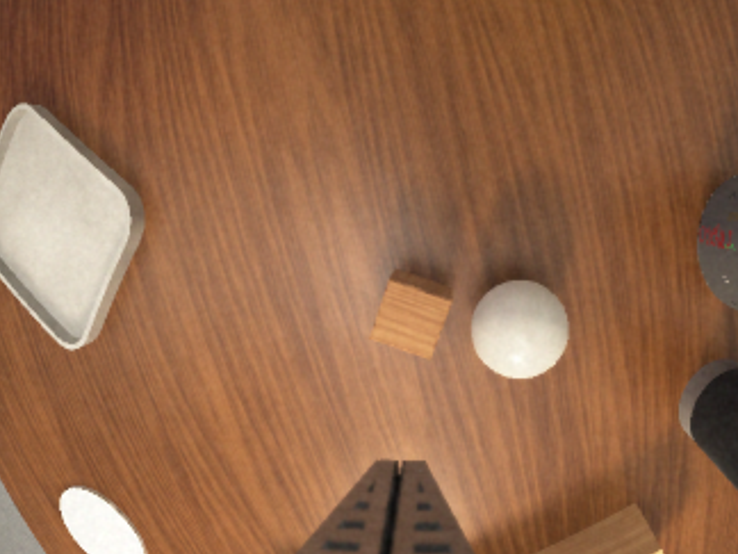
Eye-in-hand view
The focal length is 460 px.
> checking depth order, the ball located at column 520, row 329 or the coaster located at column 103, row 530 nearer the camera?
ball
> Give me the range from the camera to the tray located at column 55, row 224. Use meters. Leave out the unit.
0.238
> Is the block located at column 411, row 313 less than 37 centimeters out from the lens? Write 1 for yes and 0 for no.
1
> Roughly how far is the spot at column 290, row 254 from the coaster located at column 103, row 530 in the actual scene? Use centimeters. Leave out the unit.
27.4
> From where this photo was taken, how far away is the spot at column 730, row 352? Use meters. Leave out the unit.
0.192
